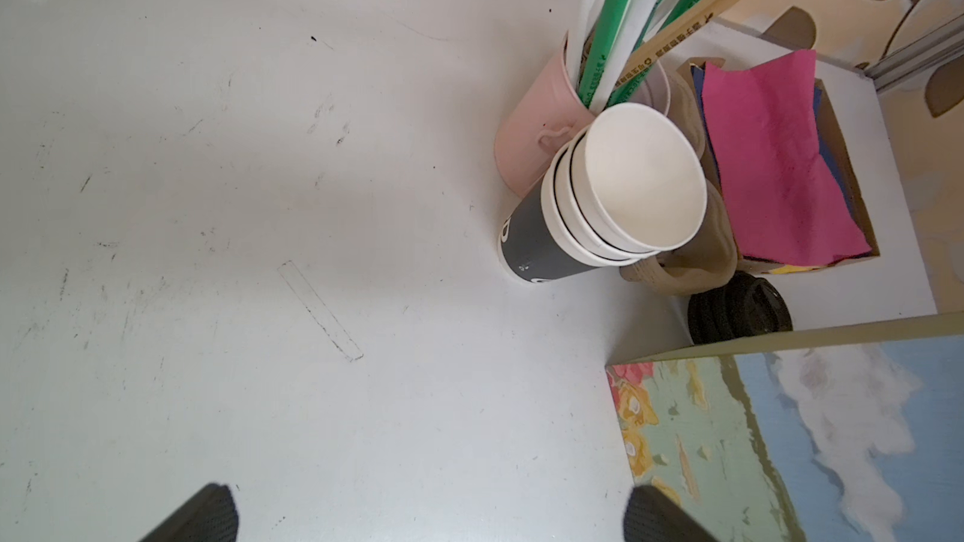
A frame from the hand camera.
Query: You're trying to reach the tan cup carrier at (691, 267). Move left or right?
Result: right
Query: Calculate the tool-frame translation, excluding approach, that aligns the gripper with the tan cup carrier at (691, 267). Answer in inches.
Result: right: 9.4 / down: 2.7
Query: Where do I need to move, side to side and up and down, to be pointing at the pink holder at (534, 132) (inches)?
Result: right: 3.3 / up: 1.7
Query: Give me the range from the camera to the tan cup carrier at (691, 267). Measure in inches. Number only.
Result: 14.5
